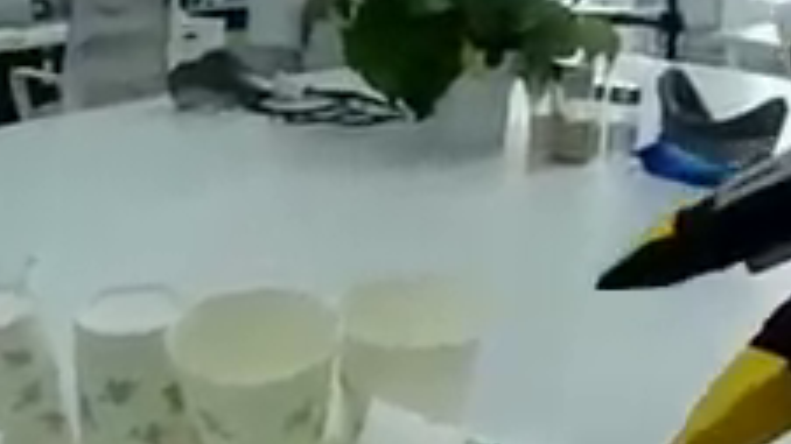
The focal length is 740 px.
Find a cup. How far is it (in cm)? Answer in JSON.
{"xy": [250, 347], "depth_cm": 30.4}
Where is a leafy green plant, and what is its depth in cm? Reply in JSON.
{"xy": [439, 5], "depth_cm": 81.0}
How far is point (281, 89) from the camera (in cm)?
130.4
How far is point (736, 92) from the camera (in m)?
1.410
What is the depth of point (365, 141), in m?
0.983
